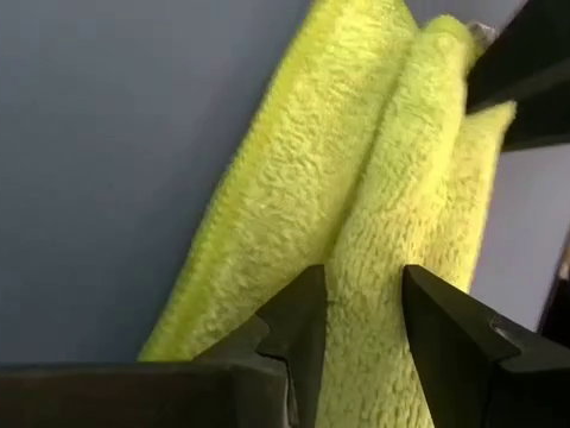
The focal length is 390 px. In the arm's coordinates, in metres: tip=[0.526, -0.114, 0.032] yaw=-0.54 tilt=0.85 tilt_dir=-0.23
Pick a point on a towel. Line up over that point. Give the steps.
Towel: at (384, 202)
Going straight down, the gripper lands at: (363, 284)
Gap right in the image ≈ 0.001 m
Gap up in the image ≈ 0.023 m
Image right, in the arm's axes = (cos(yaw), sin(yaw)) = (cos(-0.54), sin(-0.54)) = (0.858, -0.514)
Image up, in the arm's axes = (-sin(yaw), cos(yaw)) = (0.514, 0.858)
Move = gap right × image right + gap up × image up = 0.001 × (0.858, -0.514) + 0.023 × (0.514, 0.858) = (0.013, 0.019) m
New position = tip + move = (0.526, -0.114) + (0.013, 0.019) = (0.539, -0.095) m
Distance to move = √(0.013² + 0.019²) = 0.023 m
Lined up already (within 0.02 m)? 0.023 ≥ 0.02, so no
